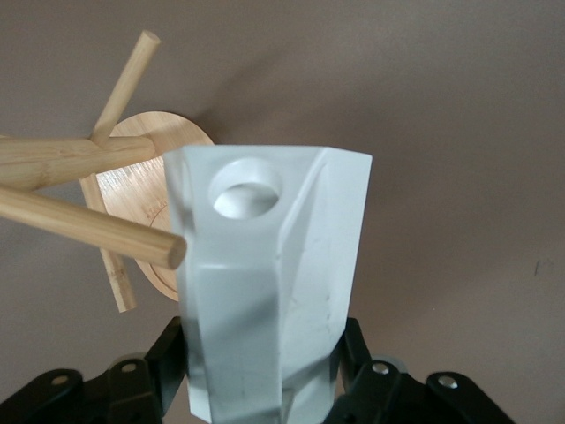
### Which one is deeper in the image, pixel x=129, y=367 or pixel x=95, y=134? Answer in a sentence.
Of pixel x=95, y=134 and pixel x=129, y=367, the one sitting further away is pixel x=95, y=134.

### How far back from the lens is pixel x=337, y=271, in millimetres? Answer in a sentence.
Looking through the camera, pixel x=337, y=271 is about 143 millimeters away.

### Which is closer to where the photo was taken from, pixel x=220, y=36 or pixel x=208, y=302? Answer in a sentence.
Of the two, pixel x=220, y=36 and pixel x=208, y=302, the one nearest the camera is pixel x=208, y=302.

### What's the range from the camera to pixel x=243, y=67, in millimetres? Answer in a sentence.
Pixel x=243, y=67 sits 346 millimeters from the camera.

